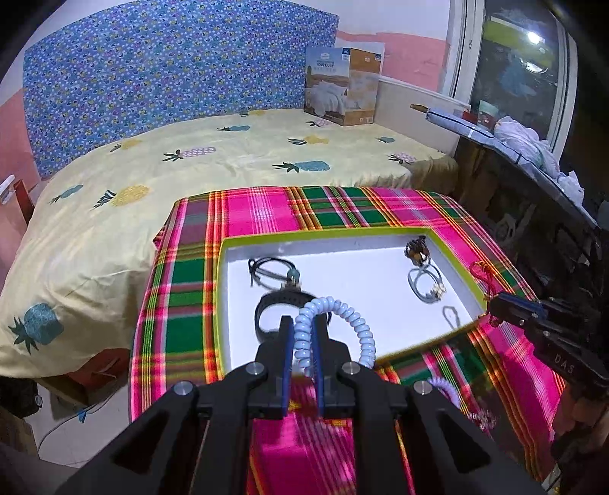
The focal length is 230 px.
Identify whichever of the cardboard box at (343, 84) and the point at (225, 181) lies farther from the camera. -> The cardboard box at (343, 84) is farther.
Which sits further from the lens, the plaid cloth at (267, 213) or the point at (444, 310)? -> the plaid cloth at (267, 213)
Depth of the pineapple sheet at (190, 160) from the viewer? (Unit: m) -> 0.665 m or so.
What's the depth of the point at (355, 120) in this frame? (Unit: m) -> I'd estimate 1.253 m.
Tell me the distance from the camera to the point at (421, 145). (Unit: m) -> Approximately 1.101 m.
